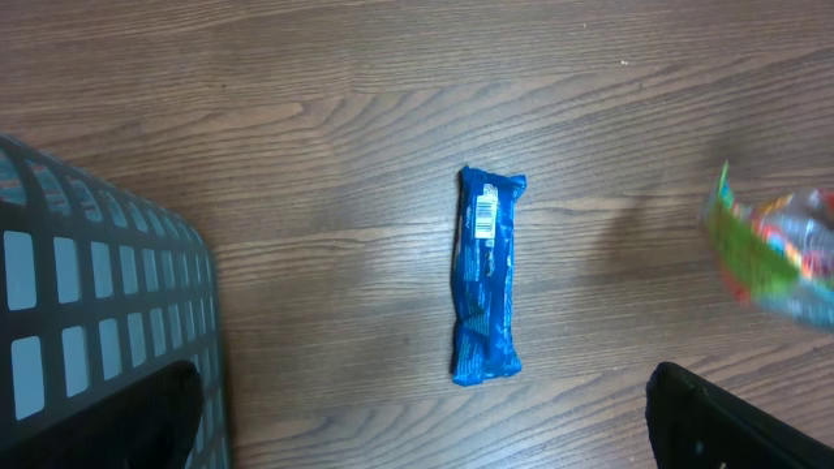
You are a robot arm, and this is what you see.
Where does the white barcode label located at (485, 201) sit laterally compared with the fingertips?
(A) right: 58 mm (B) left: 58 mm
(A) right: 58 mm

Looking at the image, is the blue bar wrapper located at (485, 358) situated on the gripper's left or right?
(A) right (B) left
(A) right

Please estimate how far the white barcode label located at (485, 201) lies ahead of the gripper tips along its pointing axis.
(A) 519 mm (B) 145 mm (C) 982 mm (D) 275 mm
(D) 275 mm

